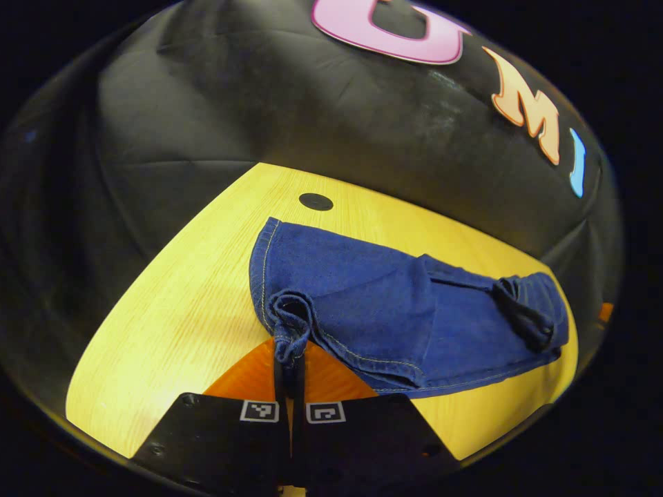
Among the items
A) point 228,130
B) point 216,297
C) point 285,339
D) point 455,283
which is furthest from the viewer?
point 228,130

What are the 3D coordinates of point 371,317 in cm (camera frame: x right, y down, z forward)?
(3.4, 6.4, 17.3)

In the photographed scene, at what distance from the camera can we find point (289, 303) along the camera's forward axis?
14.9 cm

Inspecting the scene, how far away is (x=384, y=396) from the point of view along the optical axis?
65mm

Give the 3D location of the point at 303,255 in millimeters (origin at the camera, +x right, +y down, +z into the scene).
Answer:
(-28, 8, 217)

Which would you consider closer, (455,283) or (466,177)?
(455,283)

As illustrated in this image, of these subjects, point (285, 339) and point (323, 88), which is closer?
point (285, 339)

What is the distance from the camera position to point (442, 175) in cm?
40.1

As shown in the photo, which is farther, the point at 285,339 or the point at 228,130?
the point at 228,130

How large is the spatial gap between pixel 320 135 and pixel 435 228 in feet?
0.973

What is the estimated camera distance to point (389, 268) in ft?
0.778

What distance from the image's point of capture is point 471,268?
322 mm

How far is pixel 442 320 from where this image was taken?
0.640 feet

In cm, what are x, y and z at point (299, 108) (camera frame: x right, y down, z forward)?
(-4.5, -29.3, 32.6)

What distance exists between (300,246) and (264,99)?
13.12 inches

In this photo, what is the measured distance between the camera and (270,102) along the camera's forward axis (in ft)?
1.030

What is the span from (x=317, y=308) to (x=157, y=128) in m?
0.499

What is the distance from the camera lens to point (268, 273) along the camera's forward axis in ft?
0.603

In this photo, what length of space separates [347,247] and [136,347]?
22.8 cm

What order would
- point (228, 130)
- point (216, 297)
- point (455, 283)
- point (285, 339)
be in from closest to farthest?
point (285, 339) → point (216, 297) → point (455, 283) → point (228, 130)

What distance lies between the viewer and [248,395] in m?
0.064

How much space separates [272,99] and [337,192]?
23.9 centimetres

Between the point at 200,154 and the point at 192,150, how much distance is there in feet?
0.071
